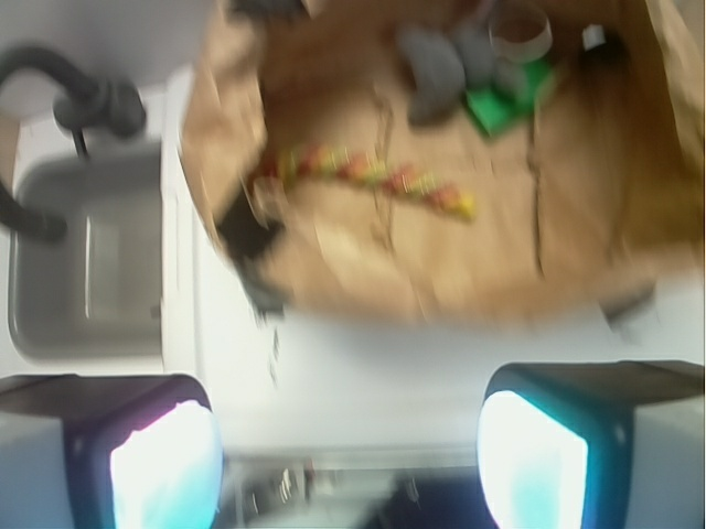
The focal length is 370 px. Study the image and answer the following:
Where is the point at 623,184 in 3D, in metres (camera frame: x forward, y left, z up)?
(0.225, -0.189, 0.056)

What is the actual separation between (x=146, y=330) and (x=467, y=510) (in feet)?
0.865

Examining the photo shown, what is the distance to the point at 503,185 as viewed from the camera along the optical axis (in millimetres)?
251

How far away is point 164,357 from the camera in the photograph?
0.875ft

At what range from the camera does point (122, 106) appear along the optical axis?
10.93 inches

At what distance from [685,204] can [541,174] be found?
0.095 metres

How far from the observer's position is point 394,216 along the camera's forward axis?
256 millimetres

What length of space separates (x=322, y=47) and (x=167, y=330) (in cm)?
23.4

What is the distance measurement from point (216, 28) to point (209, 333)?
7.58 inches

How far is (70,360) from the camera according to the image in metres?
0.292

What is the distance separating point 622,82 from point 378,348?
0.800 ft

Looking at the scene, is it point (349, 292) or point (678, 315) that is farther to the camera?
point (678, 315)

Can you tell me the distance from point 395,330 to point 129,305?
0.216 meters

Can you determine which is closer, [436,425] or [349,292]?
[349,292]

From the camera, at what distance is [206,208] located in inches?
6.05

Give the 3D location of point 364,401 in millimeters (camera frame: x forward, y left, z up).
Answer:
(246, -20, -90)

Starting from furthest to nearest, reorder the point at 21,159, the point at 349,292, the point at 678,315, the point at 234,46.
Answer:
the point at 21,159
the point at 678,315
the point at 234,46
the point at 349,292

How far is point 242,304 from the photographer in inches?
10.38

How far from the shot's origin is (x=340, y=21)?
23.5 centimetres

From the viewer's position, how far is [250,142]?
16.8cm

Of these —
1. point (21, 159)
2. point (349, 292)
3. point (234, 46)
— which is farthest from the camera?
point (21, 159)

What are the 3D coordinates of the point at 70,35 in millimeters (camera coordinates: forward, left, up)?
(245, 198, 175)

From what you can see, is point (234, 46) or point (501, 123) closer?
point (234, 46)
